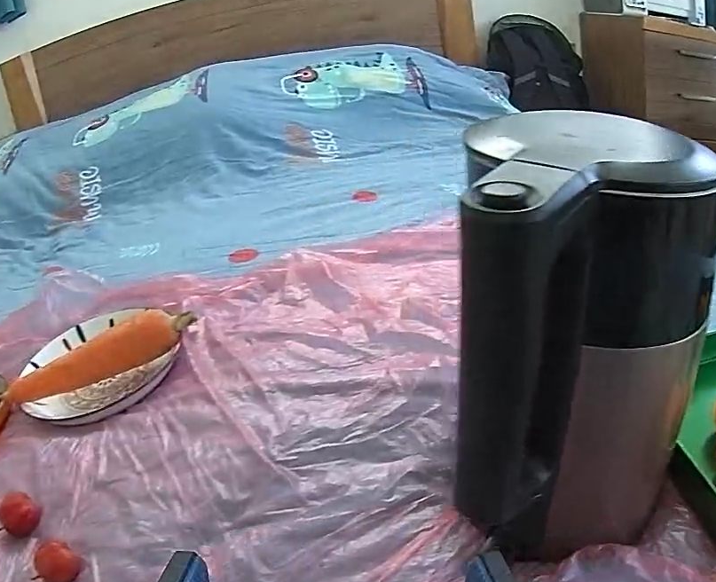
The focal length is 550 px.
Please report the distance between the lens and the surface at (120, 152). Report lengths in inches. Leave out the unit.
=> 45.4
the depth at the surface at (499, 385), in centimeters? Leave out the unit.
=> 18.7
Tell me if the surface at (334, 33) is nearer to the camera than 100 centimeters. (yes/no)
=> No.
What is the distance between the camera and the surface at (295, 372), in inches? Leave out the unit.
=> 18.3
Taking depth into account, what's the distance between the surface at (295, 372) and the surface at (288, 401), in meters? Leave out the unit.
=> 0.041
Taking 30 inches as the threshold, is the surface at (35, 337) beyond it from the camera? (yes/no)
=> No.
